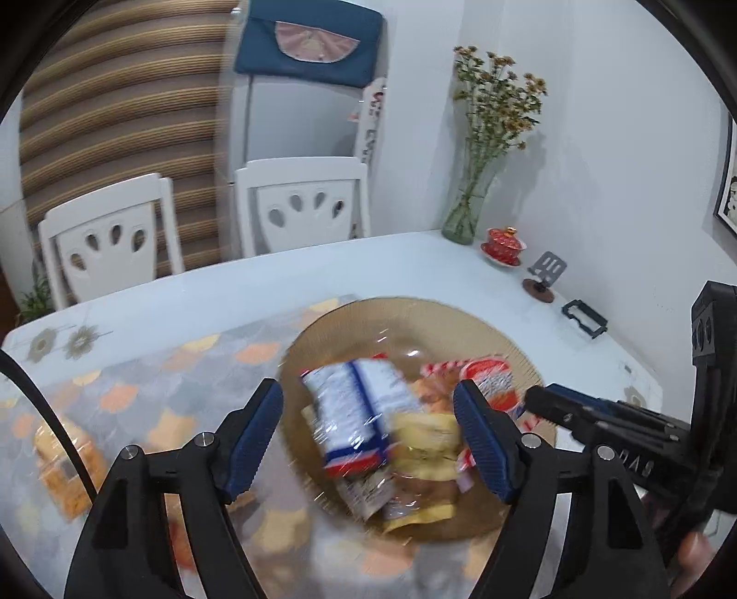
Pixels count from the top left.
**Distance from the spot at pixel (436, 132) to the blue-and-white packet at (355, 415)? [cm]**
67.2 centimetres

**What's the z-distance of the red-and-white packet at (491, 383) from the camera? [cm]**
23.6 centimetres

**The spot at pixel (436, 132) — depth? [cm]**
58.8 centimetres

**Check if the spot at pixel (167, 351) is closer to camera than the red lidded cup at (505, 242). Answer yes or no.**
yes

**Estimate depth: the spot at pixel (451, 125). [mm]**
583 millimetres

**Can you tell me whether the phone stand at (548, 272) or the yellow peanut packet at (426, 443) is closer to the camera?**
the yellow peanut packet

